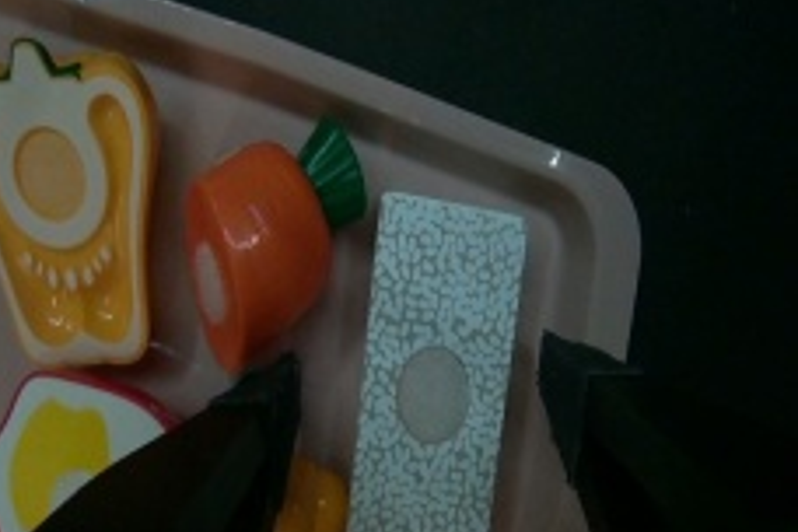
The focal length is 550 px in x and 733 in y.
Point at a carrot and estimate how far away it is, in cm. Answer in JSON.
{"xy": [257, 239], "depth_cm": 13.0}
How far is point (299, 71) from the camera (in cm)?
15.0
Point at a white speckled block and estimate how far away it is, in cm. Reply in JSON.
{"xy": [435, 379], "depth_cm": 14.5}
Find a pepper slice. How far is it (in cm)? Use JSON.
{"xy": [57, 183], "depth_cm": 13.6}
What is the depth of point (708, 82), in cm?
15.6
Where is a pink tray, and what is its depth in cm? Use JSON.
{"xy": [610, 211], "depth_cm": 15.2}
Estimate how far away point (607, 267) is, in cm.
15.2
